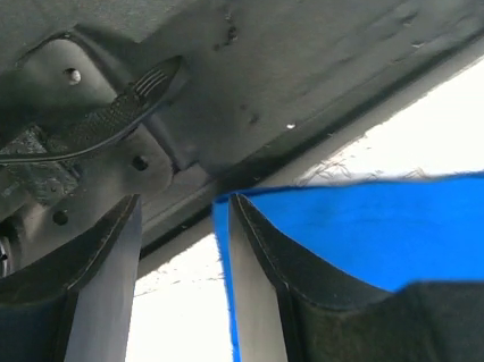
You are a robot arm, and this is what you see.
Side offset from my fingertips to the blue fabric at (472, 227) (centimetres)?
11.5 cm right
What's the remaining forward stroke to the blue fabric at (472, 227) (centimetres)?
0.7 cm
